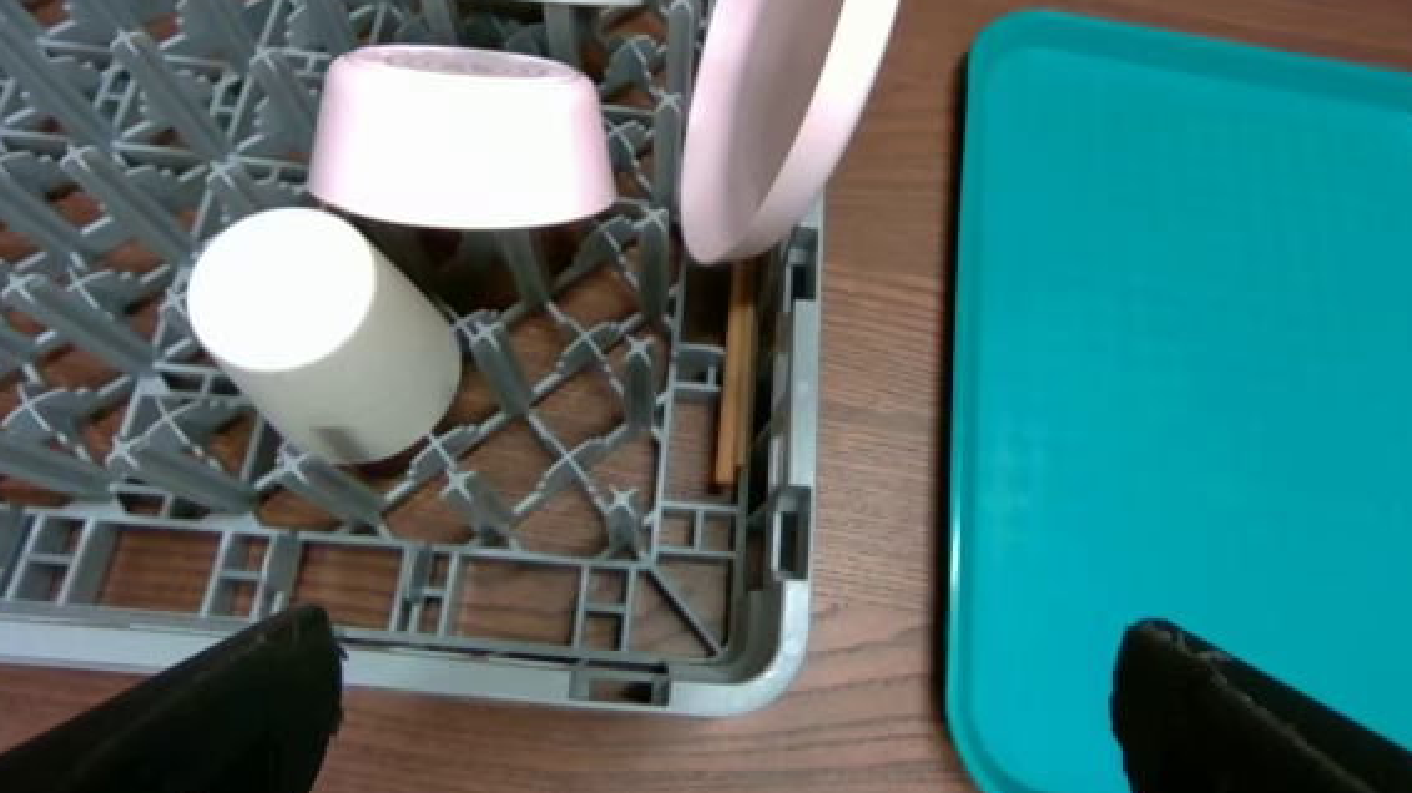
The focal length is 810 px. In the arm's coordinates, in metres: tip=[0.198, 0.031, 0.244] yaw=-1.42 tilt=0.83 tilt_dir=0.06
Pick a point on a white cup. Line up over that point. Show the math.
White cup: at (320, 327)
Spot straight below the gripper: (672, 667)
Gap right in the picture ≈ -0.113 m
Gap up in the picture ≈ 0.096 m
Picture right, in the arm's axes = (cos(yaw), sin(yaw)) = (cos(-1.42), sin(-1.42)) = (0.150, -0.989)
Picture up, in the arm's axes = (-sin(yaw), cos(yaw)) = (0.989, 0.150)
Move = gap right * picture right + gap up * picture up = -0.113 * (0.150, -0.989) + 0.096 * (0.989, 0.150) = (0.078, 0.126) m
New position = tip + move = (0.198, 0.031) + (0.078, 0.126) = (0.276, 0.157) m
Length of the move = sqrt(0.078^2 + 0.126^2) = 0.148 m
Lined up to begin with (within 0.02 m)? 0.148 >= 0.02, so no
